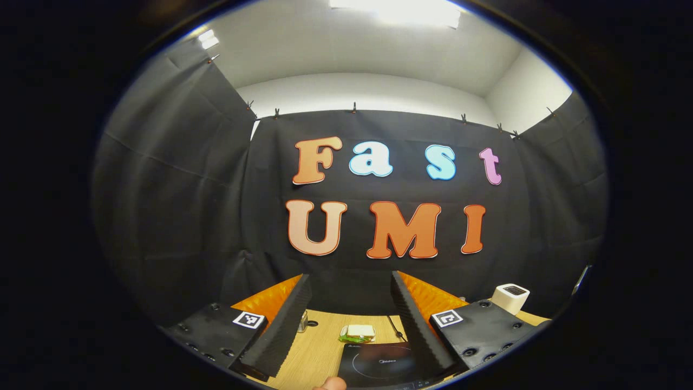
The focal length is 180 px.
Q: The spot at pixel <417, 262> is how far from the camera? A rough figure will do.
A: 27 in
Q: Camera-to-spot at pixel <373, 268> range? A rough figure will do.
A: 28 in
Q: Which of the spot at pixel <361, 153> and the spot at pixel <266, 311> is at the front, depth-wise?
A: the spot at pixel <266, 311>
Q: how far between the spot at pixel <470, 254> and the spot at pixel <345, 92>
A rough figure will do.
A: 84 in
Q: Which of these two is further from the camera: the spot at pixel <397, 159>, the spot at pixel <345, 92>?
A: the spot at pixel <345, 92>
